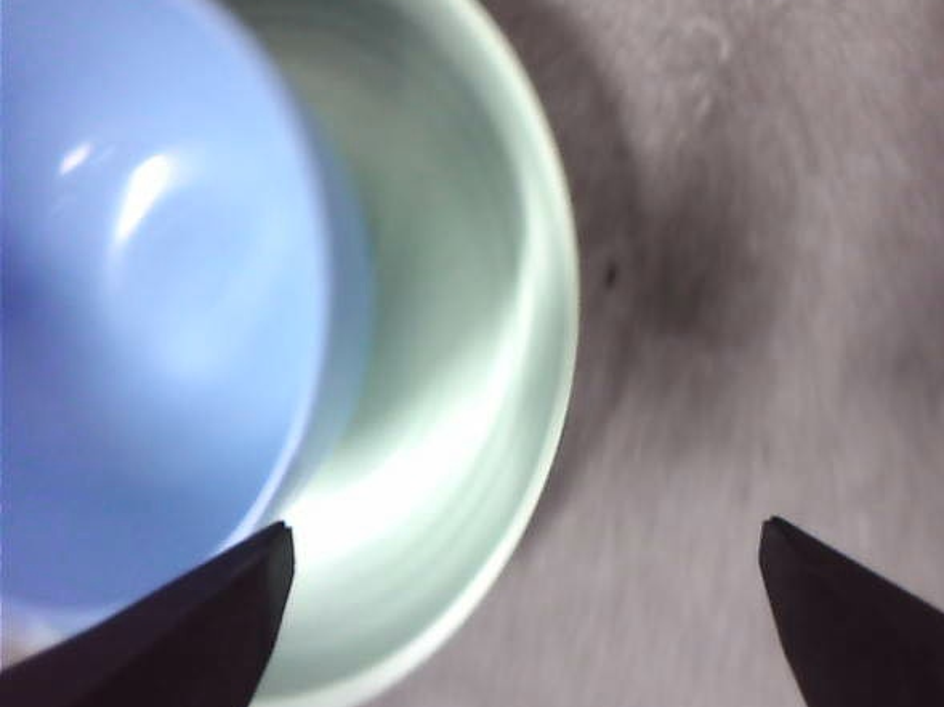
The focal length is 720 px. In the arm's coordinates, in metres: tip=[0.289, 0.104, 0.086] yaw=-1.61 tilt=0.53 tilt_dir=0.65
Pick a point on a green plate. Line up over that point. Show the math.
Green plate: pixel (411, 520)
Going straight down, the gripper lands at: (612, 496)
Offset right in the picture ≈ -0.052 m
Offset up in the picture ≈ -0.009 m
Picture right, in the arm's axes = (cos(yaw), sin(yaw)) = (cos(-1.61), sin(-1.61)) = (-0.039, -0.999)
Picture up, in the arm's axes = (-sin(yaw), cos(yaw)) = (0.999, -0.039)
Move = offset right * picture right + offset up * picture up = -0.052 * (-0.039, -0.999) + (-0.009) * (0.999, -0.039) = (-0.007, 0.052) m
Target = tip + move = (0.289, 0.104) + (-0.007, 0.052) = (0.282, 0.156) m
Distance to move = sqrt((-0.007)^2 + 0.052^2) = 0.052 m
Lined up before the move (within 0.02 m)? 0.052 >= 0.02, so no
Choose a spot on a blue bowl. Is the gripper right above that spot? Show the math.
Blue bowl: pixel (186, 271)
Going straight down, the gripper lands at: (612, 496)
Offset right in the picture ≈ -0.116 m
Offset up in the picture ≈ 0.057 m
Picture right, in the arm's axes = (cos(yaw), sin(yaw)) = (cos(-1.61), sin(-1.61)) = (-0.039, -0.999)
Picture up, in the arm's axes = (-sin(yaw), cos(yaw)) = (0.999, -0.039)
Move = offset right * picture right + offset up * picture up = -0.116 * (-0.039, -0.999) + 0.057 * (0.999, -0.039) = (0.061, 0.114) m
Target = tip + move = (0.289, 0.104) + (0.061, 0.114) = (0.350, 0.218) m
Distance to move = sqrt(0.061^2 + 0.114^2) = 0.129 m
Lined up (within 0.02 m)? 0.129 >= 0.02, so no
